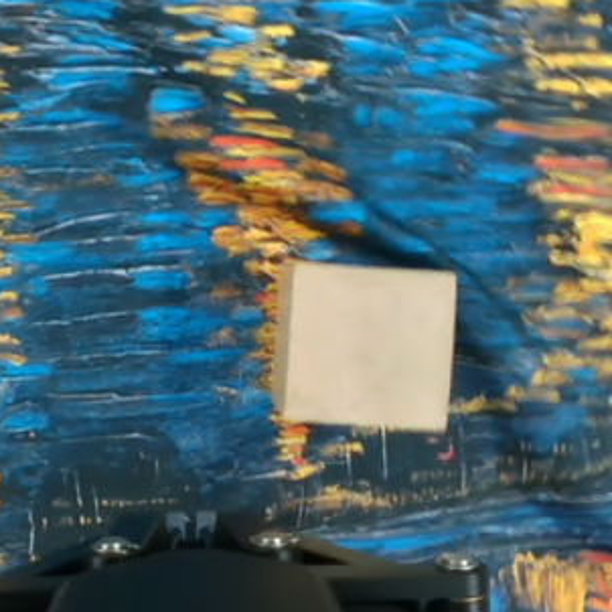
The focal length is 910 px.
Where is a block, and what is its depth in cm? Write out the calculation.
Position in the image: (363, 315)
Edge pixels: (358, 424), (370, 268)
Apparent size = √((370 - 358)² + (424 - 268)²) = 156 px
True size ≈ 5.7 cm
Depth = focal length · true size / apparent size = 910 · 5.7 / 156 = 33.2 cm
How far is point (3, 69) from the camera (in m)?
0.390
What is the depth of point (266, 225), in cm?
39.4
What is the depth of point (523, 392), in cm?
39.3
